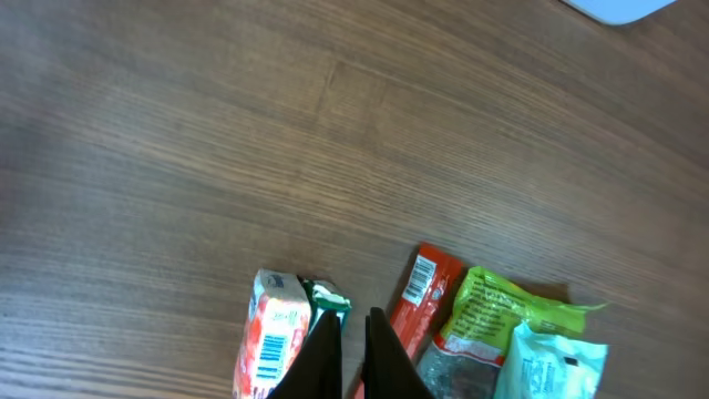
* **lens-to-pixel x=341, y=233 distance:** 24.8 centimeters
* **lens-to-pixel x=640, y=355 distance:** 34.9 centimeters
* **lens-to-pixel x=600, y=130 distance:** 30.6 centimeters
* **lens-to-pixel x=236, y=339 distance:** 23.4 centimeters
* **lens-to-pixel x=640, y=239 distance:** 33.3 centimeters
* **lens-to-pixel x=104, y=21 distance:** 19.7 centimeters
* **pixel x=123, y=173 distance from lens:** 20.6 centimeters
